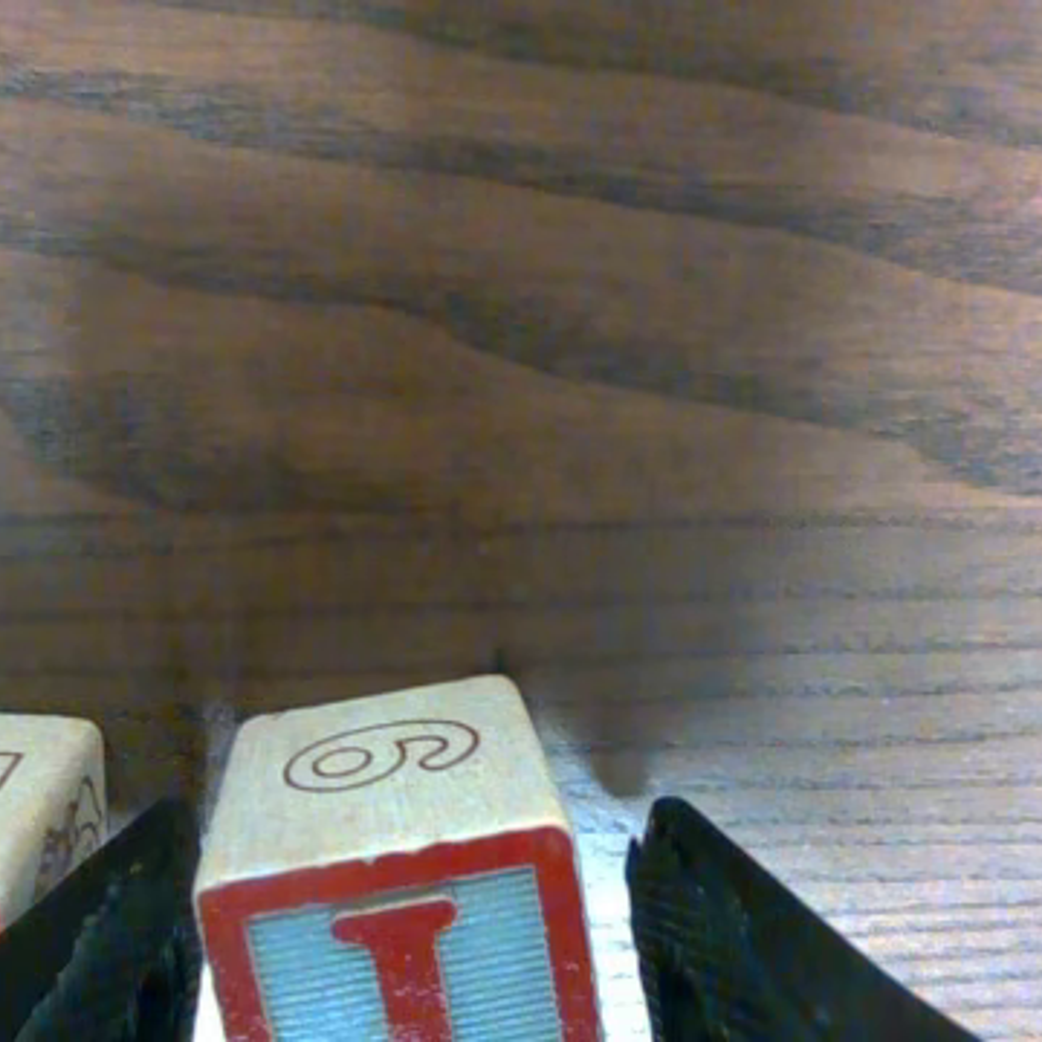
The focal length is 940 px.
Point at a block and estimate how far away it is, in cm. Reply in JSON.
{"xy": [389, 907], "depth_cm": 7.0}
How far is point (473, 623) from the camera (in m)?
0.097
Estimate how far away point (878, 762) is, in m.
0.104
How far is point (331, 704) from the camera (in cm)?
9.6
